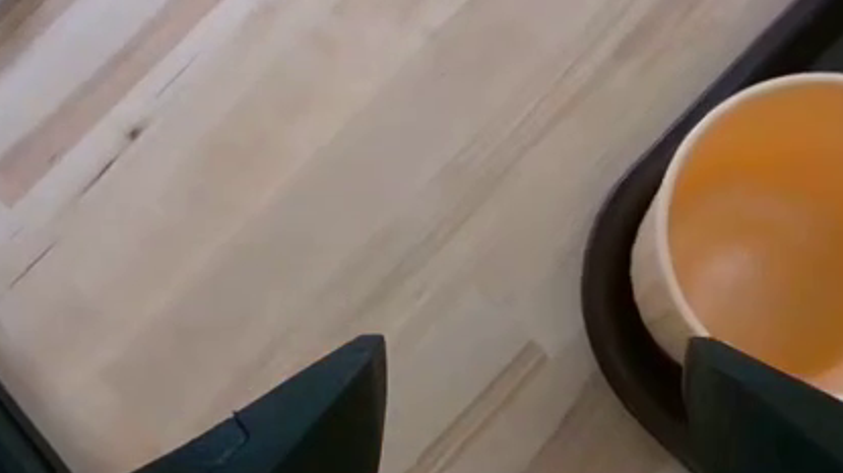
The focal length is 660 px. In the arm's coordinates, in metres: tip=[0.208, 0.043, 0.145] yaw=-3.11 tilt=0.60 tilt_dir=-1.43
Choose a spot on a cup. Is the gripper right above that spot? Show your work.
Cup: at (821, 252)
Spot straight below the gripper: (545, 399)
Error right in the image ≈ 0.103 m
Error up in the image ≈ 0.051 m
Image right, in the arm's axes = (cos(yaw), sin(yaw)) = (cos(-3.11), sin(-3.11)) = (-1.000, -0.032)
Image up, in the arm's axes = (-sin(yaw), cos(yaw)) = (0.032, -1.000)
Move = error right * image right + error up * image up = 0.103 * (-1.000, -0.032) + 0.051 * (0.032, -1.000) = (-0.101, -0.054) m
Goal = tip + move = (0.208, 0.043) + (-0.101, -0.054) = (0.107, -0.011) m
Length of the move = sqrt((-0.101)^2 + (-0.054)^2) = 0.115 m
Lined up (within 0.02 m)? 0.115 >= 0.02, so no
